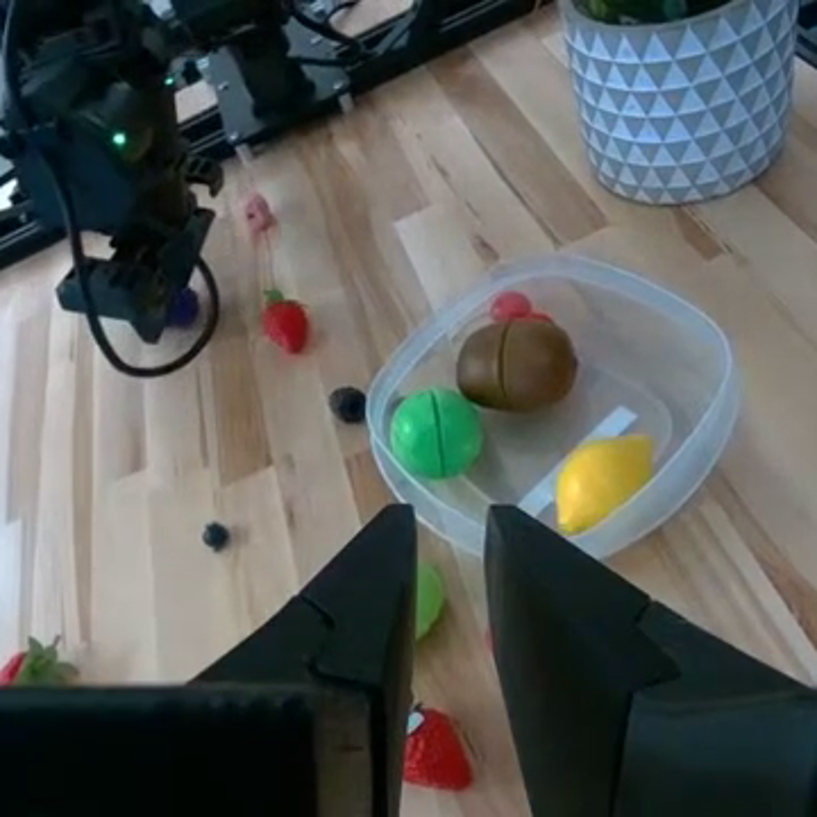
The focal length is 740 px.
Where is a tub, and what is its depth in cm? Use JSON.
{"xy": [697, 361], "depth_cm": 40.7}
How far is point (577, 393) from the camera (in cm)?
42.1
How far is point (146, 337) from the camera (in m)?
0.510
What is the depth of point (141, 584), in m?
0.444
